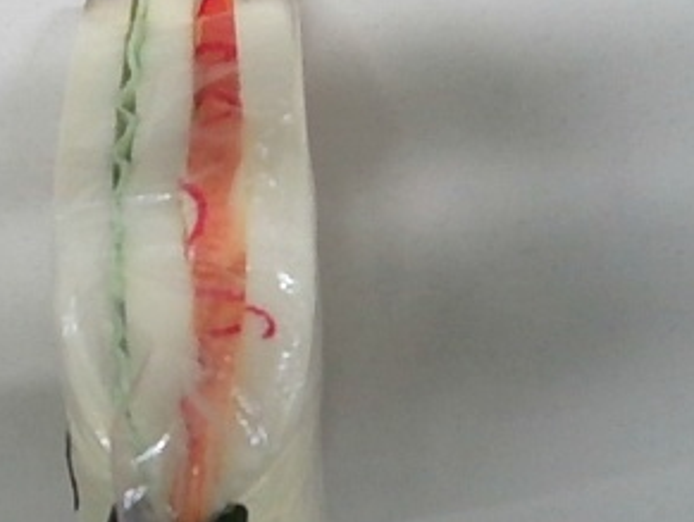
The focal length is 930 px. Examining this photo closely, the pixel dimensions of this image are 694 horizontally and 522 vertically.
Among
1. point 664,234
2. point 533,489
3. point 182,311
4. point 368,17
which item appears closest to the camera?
point 182,311

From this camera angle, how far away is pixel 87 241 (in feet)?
0.54

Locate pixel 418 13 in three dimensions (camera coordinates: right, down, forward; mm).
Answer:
(17, -59, 223)

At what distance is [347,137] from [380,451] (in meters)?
0.09

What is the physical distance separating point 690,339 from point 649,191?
1.75 inches

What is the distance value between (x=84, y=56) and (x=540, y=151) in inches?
4.50

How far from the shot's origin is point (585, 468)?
27.0 centimetres

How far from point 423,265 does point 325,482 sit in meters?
0.07

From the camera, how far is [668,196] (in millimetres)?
246

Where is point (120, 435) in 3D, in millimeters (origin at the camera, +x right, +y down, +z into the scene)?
(-37, 28, 147)

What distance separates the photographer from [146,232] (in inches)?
6.50

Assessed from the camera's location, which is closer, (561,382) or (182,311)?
(182,311)

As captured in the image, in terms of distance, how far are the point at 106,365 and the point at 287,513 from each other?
3.9 centimetres

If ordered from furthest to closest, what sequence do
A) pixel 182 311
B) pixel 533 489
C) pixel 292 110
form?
pixel 533 489 > pixel 292 110 > pixel 182 311

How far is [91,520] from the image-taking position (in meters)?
0.15

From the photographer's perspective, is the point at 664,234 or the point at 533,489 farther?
the point at 533,489

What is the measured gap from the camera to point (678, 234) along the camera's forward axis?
0.819 ft

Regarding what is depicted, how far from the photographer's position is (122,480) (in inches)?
5.68

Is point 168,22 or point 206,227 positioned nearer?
point 206,227

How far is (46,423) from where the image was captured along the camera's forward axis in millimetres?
246

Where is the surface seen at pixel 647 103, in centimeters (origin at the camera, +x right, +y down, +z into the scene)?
(7.4, -3.9, 23.7)

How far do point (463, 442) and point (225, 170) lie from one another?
12.5cm

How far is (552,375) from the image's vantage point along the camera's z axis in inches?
10.18
